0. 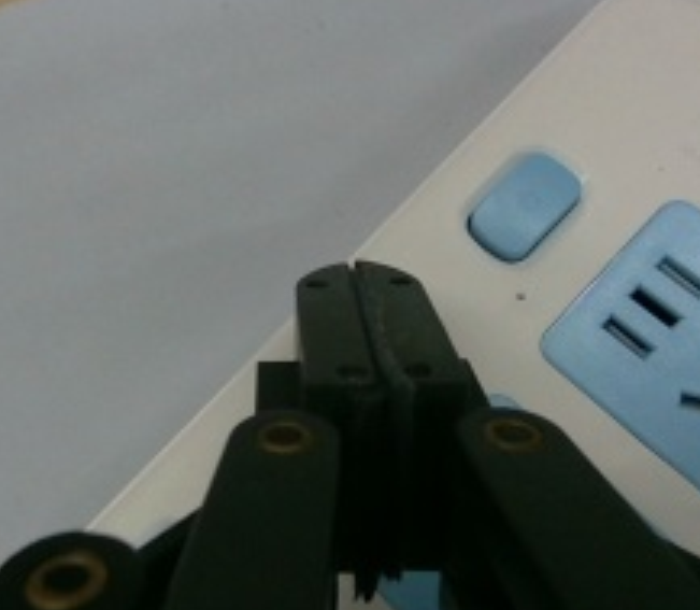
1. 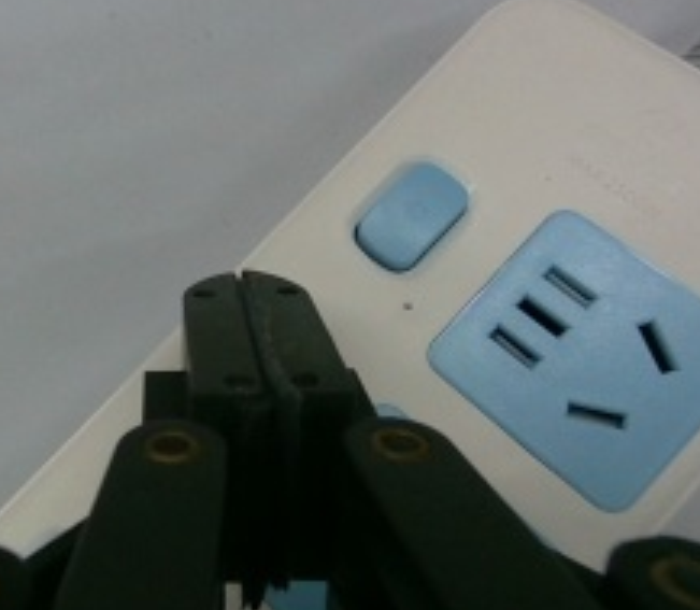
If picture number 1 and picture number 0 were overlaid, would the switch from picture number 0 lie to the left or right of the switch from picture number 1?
Right
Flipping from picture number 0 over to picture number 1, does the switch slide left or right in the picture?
Left
